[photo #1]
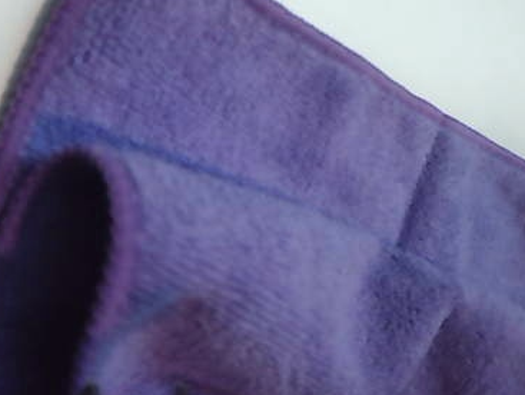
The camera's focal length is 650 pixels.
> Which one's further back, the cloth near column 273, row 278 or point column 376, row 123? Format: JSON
{"estimate": "point column 376, row 123"}
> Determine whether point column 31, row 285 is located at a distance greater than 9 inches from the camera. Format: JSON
{"estimate": false}
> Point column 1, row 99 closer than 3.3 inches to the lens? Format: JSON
{"estimate": false}
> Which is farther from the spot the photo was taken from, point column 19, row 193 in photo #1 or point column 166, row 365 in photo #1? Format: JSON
{"estimate": "point column 166, row 365 in photo #1"}
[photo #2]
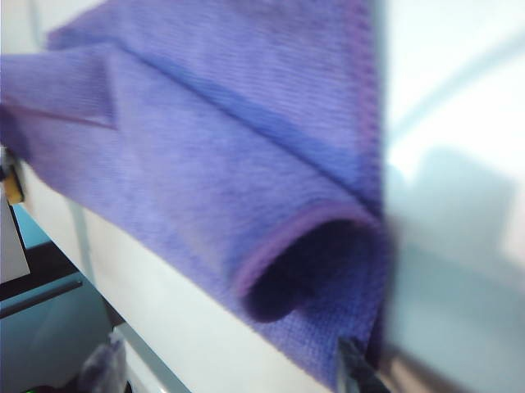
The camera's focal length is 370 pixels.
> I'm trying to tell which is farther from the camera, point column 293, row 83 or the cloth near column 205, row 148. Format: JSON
{"estimate": "cloth near column 205, row 148"}
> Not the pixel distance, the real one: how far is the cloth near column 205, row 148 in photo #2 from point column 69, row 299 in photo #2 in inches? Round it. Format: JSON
{"estimate_in": 142}
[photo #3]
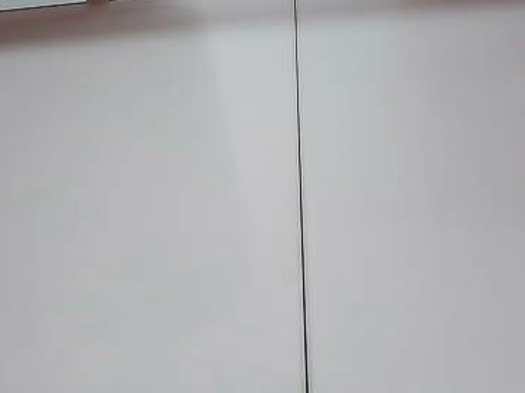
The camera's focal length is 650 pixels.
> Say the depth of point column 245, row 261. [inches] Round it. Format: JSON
{"estimate_in": 13}
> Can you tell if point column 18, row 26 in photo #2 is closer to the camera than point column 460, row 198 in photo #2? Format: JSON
{"estimate": false}
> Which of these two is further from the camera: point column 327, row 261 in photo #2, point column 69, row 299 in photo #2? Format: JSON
{"estimate": "point column 69, row 299 in photo #2"}
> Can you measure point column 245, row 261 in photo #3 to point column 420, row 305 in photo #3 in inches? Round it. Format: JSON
{"estimate_in": 3}
